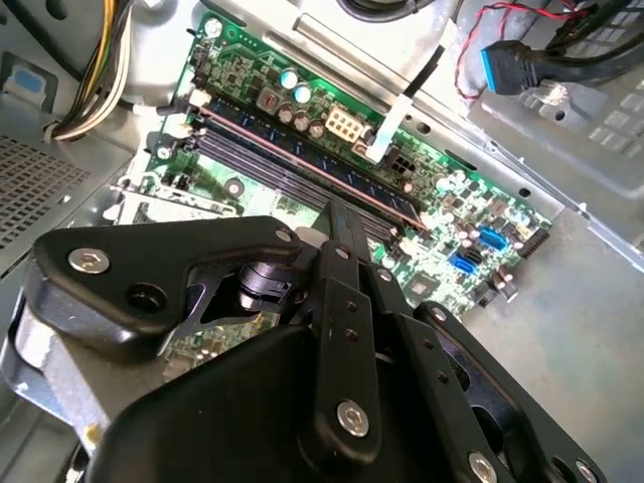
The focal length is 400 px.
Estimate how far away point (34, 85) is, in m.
0.213
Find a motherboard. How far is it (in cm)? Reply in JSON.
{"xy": [269, 140], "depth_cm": 19.8}
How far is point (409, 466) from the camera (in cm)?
6.6
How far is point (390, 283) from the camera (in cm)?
12.2
